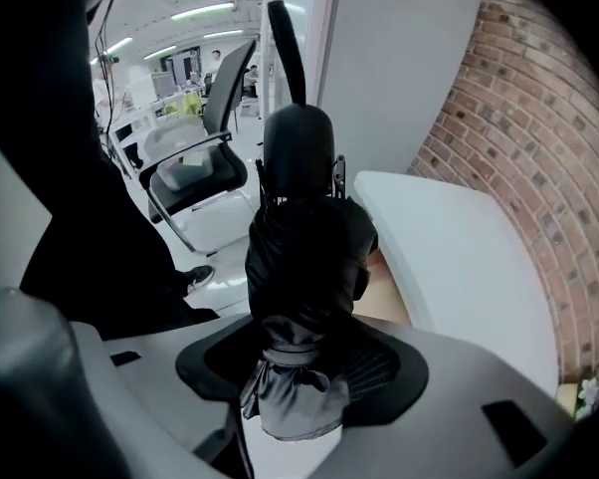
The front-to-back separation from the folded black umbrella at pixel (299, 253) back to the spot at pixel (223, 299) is 60.4 cm.
